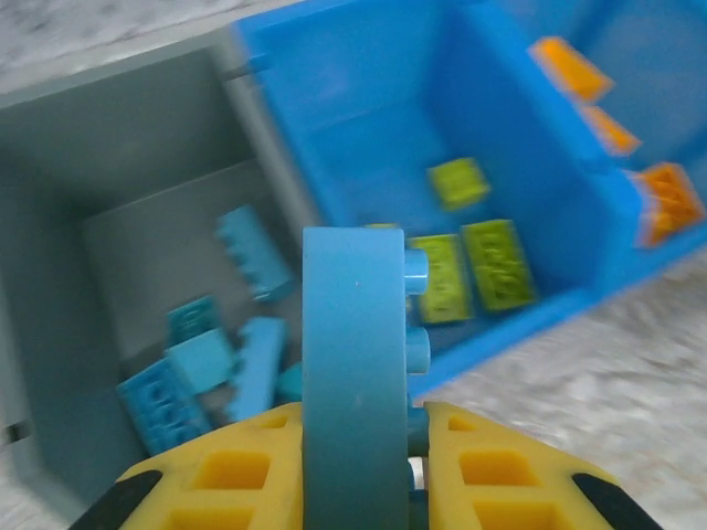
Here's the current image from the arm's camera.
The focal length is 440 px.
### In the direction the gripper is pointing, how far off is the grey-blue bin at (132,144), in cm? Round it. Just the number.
21

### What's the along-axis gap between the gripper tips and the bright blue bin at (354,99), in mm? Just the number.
298

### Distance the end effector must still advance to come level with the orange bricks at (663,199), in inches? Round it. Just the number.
10

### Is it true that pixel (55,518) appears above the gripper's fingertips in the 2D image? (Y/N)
N

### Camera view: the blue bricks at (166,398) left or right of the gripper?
left

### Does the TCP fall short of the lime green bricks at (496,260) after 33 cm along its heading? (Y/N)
N

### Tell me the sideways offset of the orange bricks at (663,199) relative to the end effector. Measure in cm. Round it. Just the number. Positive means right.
23

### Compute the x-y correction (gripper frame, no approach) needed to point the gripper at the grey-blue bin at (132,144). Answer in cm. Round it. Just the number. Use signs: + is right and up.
(-15, 2)

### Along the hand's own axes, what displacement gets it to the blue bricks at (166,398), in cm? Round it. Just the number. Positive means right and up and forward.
(-12, -11, 13)

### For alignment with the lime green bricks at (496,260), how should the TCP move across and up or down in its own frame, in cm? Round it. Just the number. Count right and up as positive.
(9, -6)

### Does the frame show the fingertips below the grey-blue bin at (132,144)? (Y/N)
Y

